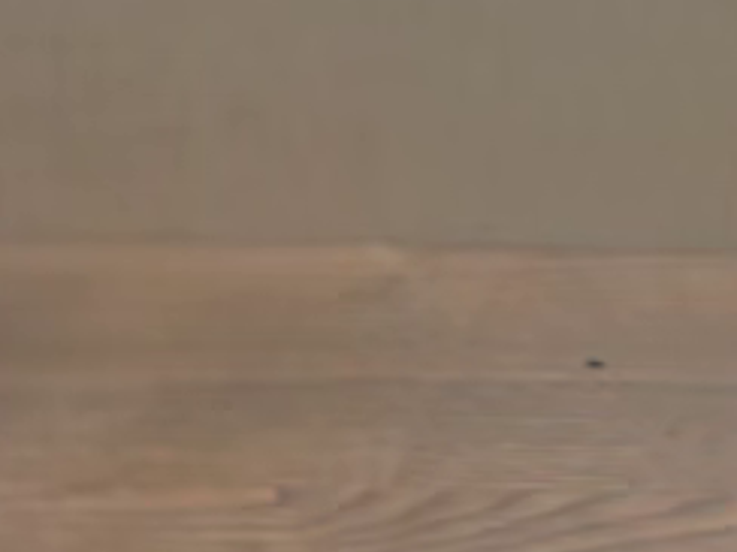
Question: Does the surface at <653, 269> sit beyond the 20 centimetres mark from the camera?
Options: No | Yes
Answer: Yes

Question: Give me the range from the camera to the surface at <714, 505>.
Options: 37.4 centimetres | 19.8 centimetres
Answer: 37.4 centimetres

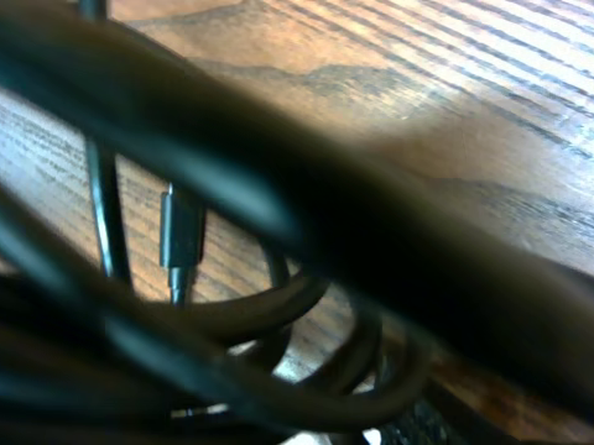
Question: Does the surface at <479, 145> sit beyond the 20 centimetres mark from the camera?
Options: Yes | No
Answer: No

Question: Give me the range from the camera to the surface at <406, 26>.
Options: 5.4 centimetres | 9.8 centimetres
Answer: 9.8 centimetres

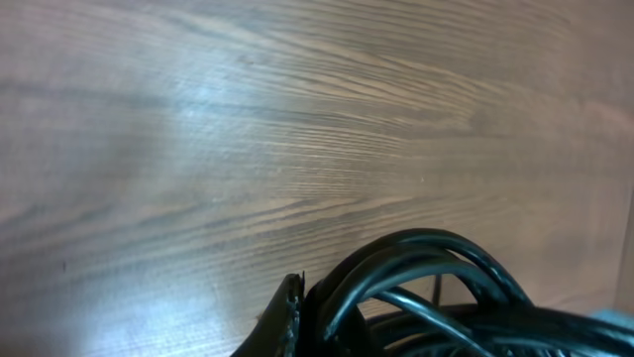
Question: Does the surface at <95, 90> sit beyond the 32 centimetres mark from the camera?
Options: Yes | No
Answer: No

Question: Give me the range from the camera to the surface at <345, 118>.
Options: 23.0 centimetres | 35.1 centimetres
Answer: 35.1 centimetres

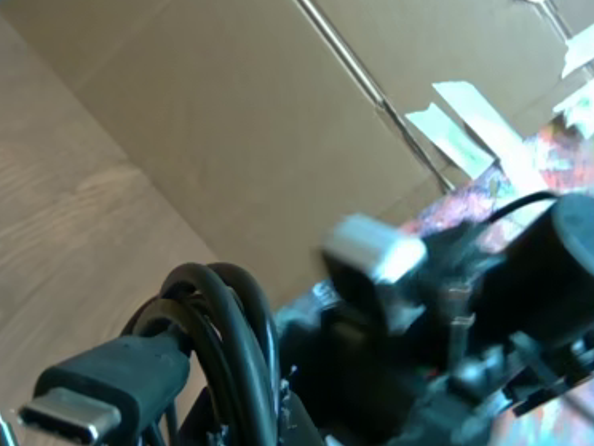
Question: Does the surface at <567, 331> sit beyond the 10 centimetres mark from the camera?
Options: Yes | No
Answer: Yes

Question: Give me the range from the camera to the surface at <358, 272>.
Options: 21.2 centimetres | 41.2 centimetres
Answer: 21.2 centimetres

